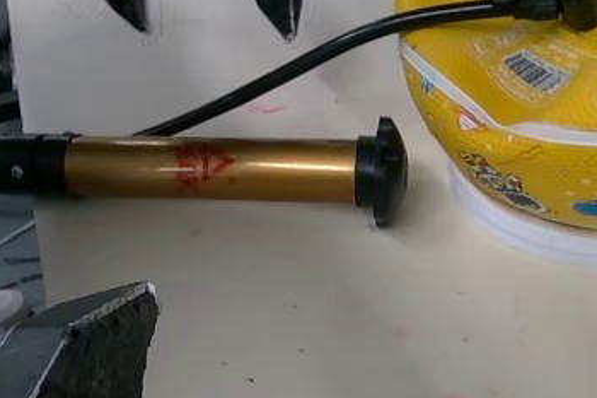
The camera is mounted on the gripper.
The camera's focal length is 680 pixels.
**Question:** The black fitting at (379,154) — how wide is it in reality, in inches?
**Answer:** About 0.9 in across.

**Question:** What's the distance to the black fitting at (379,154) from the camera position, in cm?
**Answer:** I'd say 28.4 cm.

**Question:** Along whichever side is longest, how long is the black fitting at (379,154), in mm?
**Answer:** Around 48 mm long.

